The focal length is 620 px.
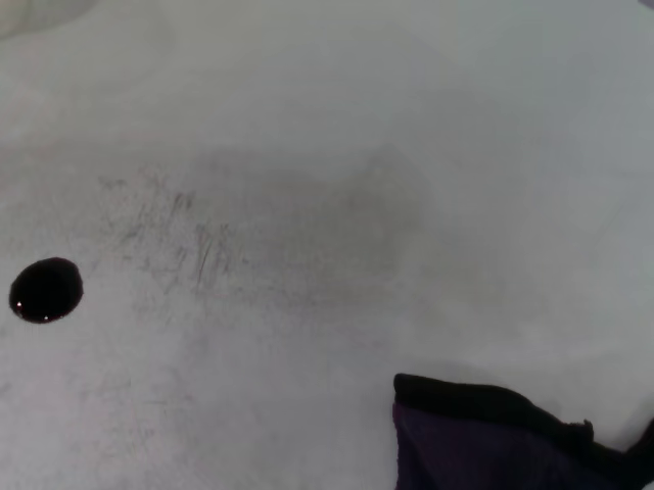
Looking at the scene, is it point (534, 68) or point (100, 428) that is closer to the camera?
point (100, 428)

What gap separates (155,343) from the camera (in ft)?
0.807

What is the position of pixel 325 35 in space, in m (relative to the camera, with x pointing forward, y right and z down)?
(0.325, -0.004, -0.111)

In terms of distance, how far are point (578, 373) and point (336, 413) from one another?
100mm

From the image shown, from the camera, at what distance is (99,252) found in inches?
10.35

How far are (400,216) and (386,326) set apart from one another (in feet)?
0.176

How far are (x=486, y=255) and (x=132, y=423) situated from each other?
16.1 centimetres

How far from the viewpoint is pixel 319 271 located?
0.871 feet

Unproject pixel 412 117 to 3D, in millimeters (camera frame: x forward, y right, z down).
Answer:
(307, 39, -64)

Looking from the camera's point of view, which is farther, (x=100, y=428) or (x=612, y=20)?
(x=612, y=20)

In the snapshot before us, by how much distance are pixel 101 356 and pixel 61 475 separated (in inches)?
1.73

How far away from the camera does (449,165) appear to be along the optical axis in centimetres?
29.6

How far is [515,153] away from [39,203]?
0.219 m

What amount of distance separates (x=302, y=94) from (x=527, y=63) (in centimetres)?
12.1

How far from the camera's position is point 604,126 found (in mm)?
310

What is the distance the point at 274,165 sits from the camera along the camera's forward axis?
288 mm

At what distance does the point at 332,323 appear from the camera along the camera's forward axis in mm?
255

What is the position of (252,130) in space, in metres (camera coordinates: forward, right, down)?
(0.296, -0.039, -0.056)

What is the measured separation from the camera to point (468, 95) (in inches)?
12.44

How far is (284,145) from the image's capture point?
293 millimetres

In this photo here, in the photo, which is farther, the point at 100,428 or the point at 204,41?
the point at 204,41
